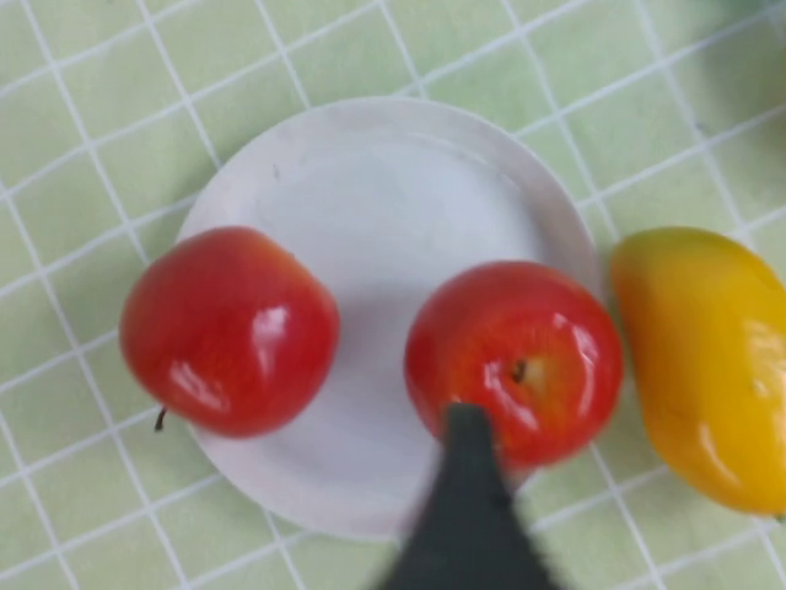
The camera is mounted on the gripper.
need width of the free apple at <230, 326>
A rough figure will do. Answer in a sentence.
It measures about 75 millimetres.
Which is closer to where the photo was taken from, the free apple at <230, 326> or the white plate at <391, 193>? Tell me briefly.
Going with the free apple.
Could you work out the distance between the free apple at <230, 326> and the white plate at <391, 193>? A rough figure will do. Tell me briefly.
About 105 millimetres.
